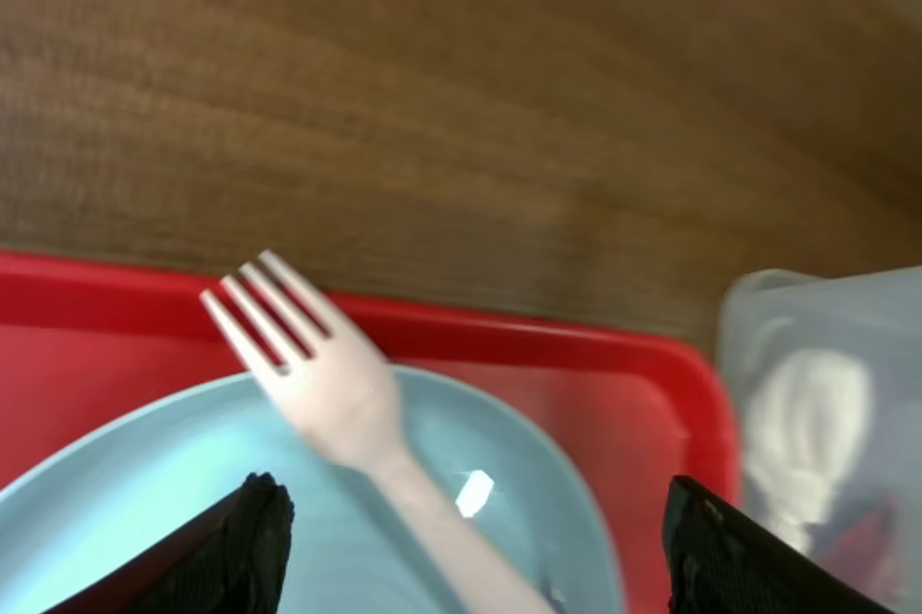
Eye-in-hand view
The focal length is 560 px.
Does a forward translation of 6.3 cm carry the gripper's fingertips past the point level with the red tray @ (69,339)? Yes or no?
Yes.
is the red tray @ (69,339) sitting to the left of the fingers? Yes or no?
Yes.
Which side of the image should the plate @ (113,493) move toward to become horizontally centred?
Right.
With the red tray @ (69,339) as the fixed target, is the plate @ (113,493) moved down or up in the image?
Up.
